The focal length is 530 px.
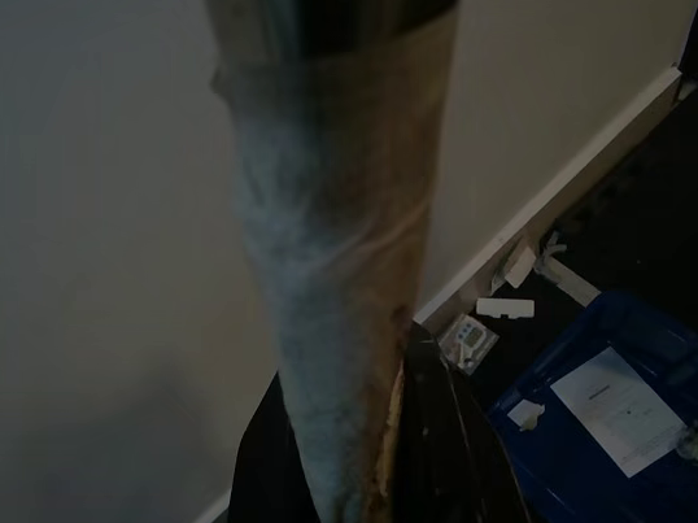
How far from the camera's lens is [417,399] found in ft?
0.244

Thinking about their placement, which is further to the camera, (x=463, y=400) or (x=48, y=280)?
(x=48, y=280)

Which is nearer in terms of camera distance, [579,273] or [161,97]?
[161,97]

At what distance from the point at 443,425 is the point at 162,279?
13.67 inches

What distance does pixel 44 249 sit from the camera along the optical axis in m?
0.318

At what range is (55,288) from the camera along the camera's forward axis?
13.23 inches

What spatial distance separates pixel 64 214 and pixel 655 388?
641 mm

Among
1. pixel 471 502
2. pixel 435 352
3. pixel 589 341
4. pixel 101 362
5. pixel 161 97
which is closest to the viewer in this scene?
pixel 471 502

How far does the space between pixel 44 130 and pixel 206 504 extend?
1.582ft

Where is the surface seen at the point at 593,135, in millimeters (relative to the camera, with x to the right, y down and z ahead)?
(322, -166, 716)

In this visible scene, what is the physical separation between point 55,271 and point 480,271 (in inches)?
20.67

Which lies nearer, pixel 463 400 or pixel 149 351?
pixel 463 400

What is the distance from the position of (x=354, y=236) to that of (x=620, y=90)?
2.476 feet

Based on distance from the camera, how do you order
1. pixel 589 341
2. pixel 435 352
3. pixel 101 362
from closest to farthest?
pixel 435 352, pixel 101 362, pixel 589 341

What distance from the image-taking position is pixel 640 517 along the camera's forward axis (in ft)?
1.882

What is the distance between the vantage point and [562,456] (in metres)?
0.623

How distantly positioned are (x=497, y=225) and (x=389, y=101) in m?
0.662

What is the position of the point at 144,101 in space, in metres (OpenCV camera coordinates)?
(-0.119, -0.093, 0.307)

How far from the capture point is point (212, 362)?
468 mm

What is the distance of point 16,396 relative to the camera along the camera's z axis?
0.362 m

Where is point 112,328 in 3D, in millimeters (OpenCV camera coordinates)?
(-174, 49, 380)

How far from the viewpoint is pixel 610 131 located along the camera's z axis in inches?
28.73

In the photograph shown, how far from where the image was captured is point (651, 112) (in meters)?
0.764
